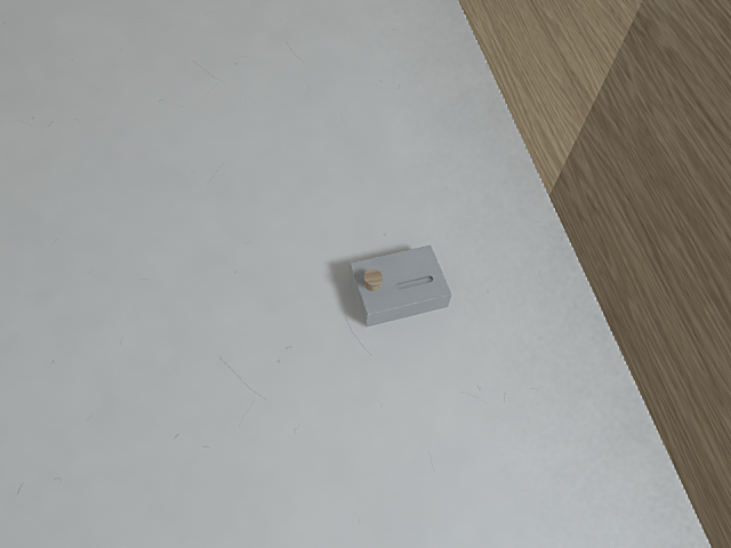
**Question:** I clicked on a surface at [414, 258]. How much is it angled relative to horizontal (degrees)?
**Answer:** approximately 0 degrees

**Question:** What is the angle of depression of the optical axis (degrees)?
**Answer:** approximately 58 degrees

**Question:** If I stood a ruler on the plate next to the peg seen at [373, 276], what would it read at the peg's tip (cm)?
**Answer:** approximately 1 centimetre

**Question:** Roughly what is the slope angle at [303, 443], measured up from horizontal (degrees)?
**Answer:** approximately 0 degrees

